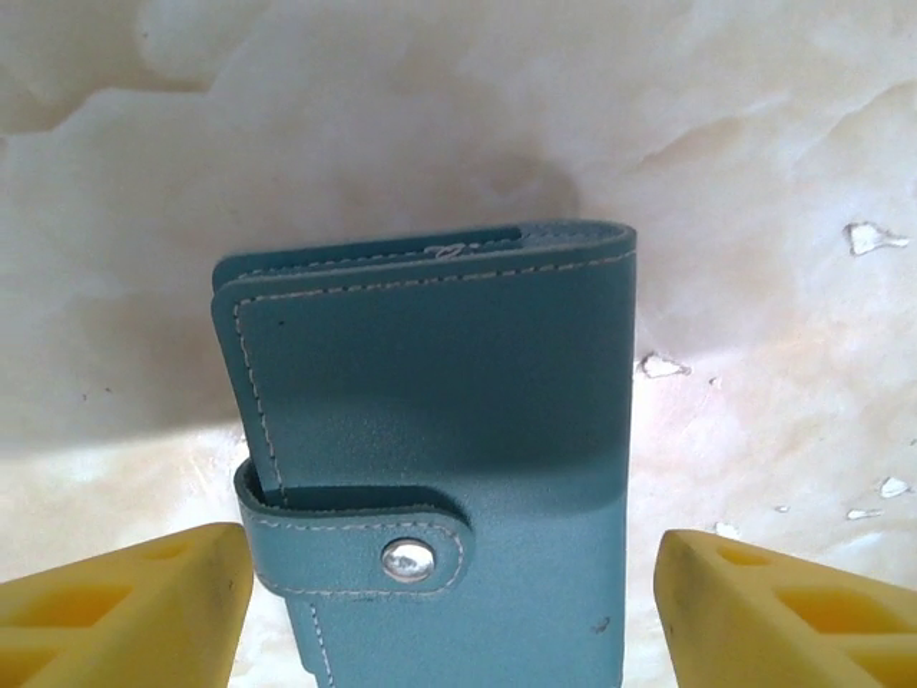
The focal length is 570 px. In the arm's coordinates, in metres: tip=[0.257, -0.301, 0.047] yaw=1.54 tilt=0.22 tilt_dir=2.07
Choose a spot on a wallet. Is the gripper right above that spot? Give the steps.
Wallet: pixel (431, 386)
Spot straight below the gripper: (447, 531)
Offset right in the image ≈ -0.002 m
Offset up in the image ≈ 0.028 m
Image right, in the arm's axes = (cos(yaw), sin(yaw)) = (cos(1.54), sin(1.54)) = (0.031, 1.000)
Image up, in the arm's axes = (-sin(yaw), cos(yaw)) = (-1.000, 0.031)
Move = offset right × image right + offset up × image up = -0.002 × (0.031, 1.000) + 0.028 × (-1.000, 0.031) = (-0.028, -0.001) m
Target = tip + move = (0.257, -0.301) + (-0.028, -0.001) = (0.229, -0.302) m
Distance to move = √((-0.028)² + (-0.001)²) = 0.028 m
Lined up (within 0.02 m)? 0.028 ≥ 0.02, so no
